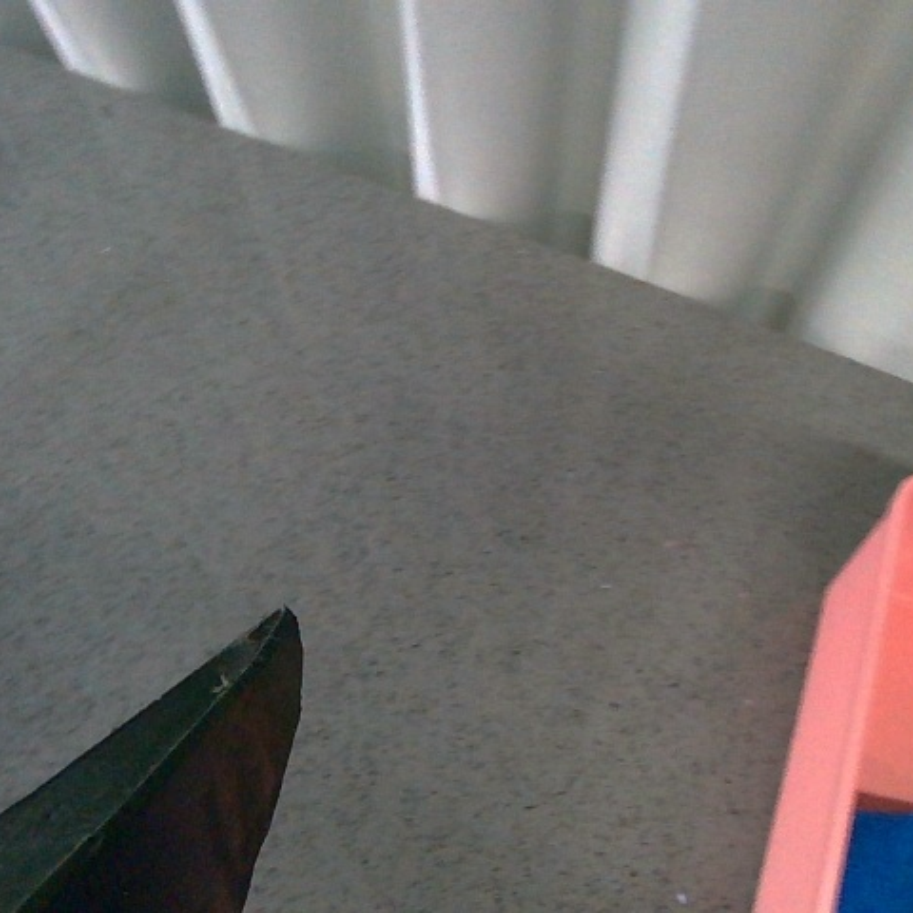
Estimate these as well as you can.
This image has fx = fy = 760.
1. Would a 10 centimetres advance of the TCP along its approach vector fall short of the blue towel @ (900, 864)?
Yes.
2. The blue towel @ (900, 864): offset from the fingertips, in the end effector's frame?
The fingertips will meet the blue towel @ (900, 864) after a gripper-frame move of 15 centimetres to the right, 26 centimetres down and 13 centimetres forward.
